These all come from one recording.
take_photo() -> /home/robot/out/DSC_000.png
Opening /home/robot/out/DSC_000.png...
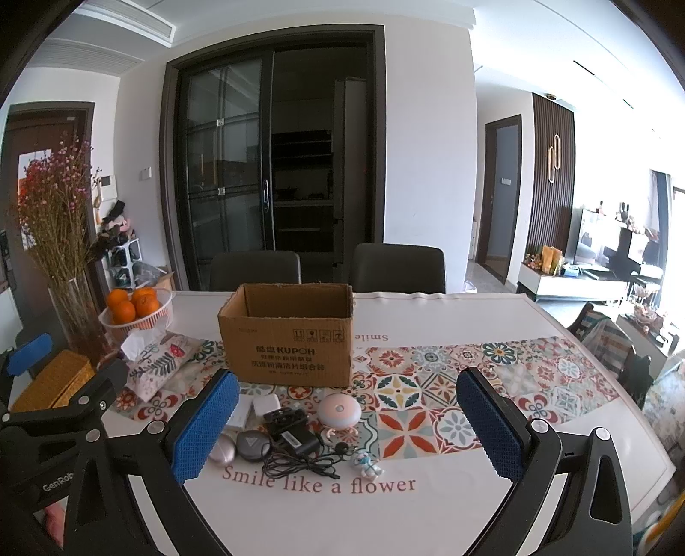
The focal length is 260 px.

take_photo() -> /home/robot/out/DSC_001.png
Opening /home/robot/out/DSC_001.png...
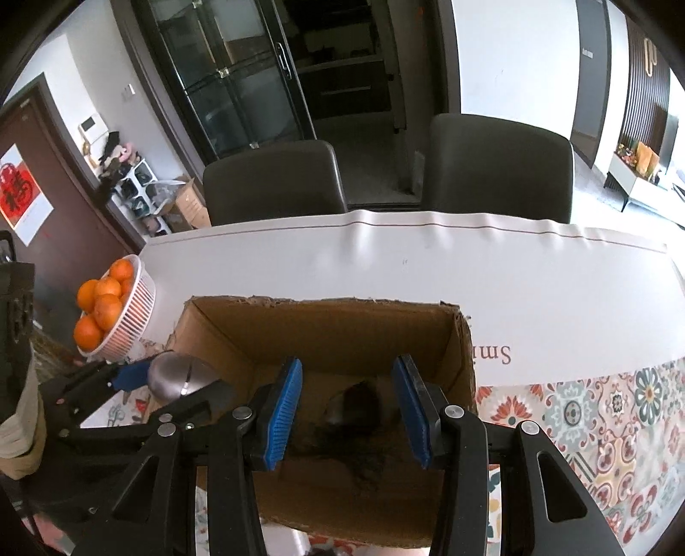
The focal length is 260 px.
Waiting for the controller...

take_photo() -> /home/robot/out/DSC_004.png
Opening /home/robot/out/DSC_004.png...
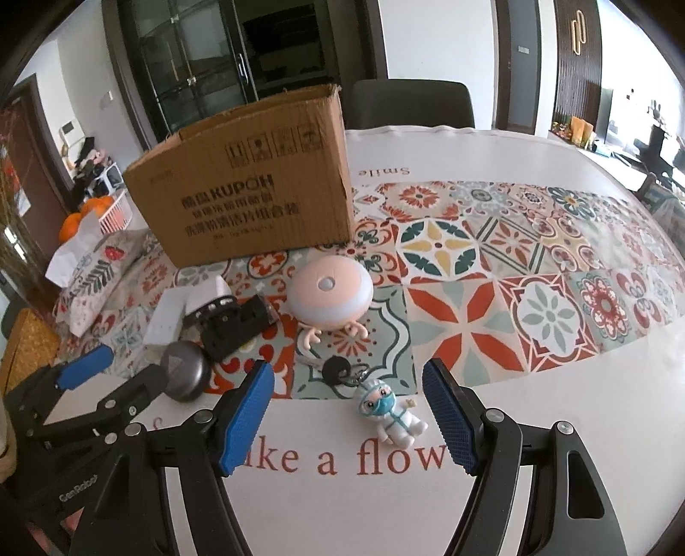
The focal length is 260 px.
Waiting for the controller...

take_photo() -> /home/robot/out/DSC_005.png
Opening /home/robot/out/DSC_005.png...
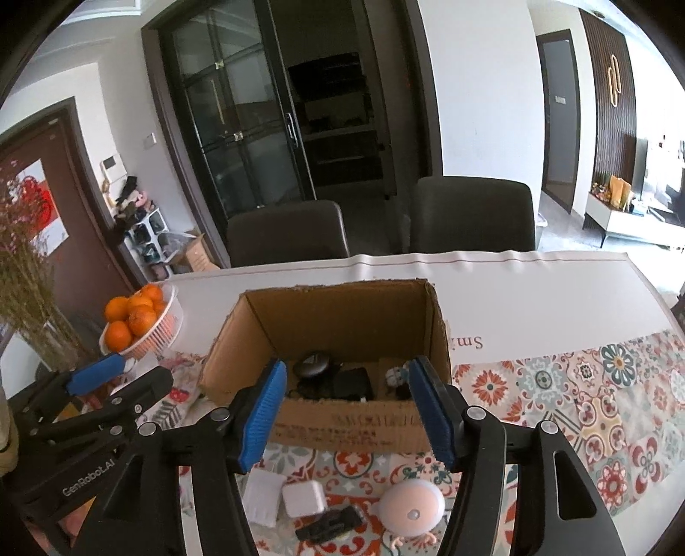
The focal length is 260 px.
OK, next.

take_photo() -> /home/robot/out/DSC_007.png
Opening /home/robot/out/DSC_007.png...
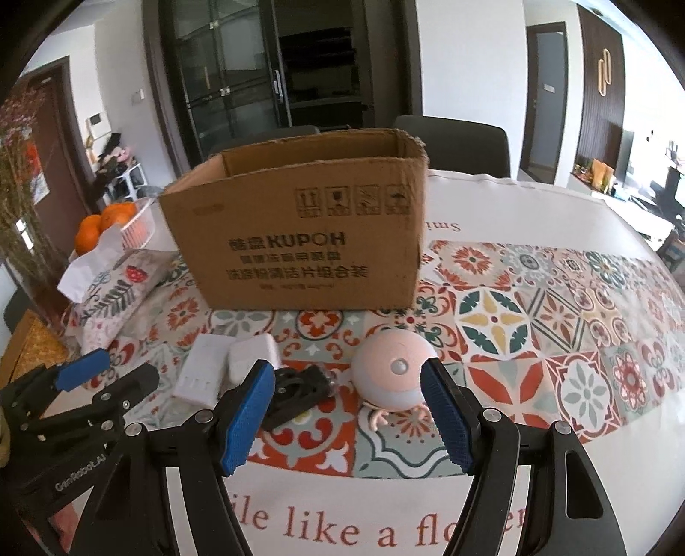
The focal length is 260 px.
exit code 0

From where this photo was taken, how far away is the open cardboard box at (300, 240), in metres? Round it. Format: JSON {"answer_m": 0.2}
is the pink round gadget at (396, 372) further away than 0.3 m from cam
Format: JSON {"answer": false}
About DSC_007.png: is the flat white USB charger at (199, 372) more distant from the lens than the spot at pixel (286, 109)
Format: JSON {"answer": false}
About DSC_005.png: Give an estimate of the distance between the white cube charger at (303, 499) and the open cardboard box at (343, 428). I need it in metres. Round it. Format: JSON {"answer_m": 0.1}
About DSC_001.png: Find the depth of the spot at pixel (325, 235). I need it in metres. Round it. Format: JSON {"answer_m": 0.4}
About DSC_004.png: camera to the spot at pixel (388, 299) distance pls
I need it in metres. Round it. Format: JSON {"answer_m": 0.2}
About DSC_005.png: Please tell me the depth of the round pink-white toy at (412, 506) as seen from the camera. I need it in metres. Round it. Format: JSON {"answer_m": 0.2}
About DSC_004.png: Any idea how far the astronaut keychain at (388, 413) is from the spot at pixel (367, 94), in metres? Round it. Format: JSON {"answer_m": 0.8}
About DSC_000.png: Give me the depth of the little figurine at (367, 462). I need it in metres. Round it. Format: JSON {"answer_m": 0.3}
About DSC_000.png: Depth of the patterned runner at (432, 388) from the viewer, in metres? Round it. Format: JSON {"answer_m": 0.5}
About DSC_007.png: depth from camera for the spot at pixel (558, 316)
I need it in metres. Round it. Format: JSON {"answer_m": 0.2}
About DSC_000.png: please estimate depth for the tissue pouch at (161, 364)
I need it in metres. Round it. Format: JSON {"answer_m": 0.4}
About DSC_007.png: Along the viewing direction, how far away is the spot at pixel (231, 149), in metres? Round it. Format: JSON {"answer_m": 0.3}
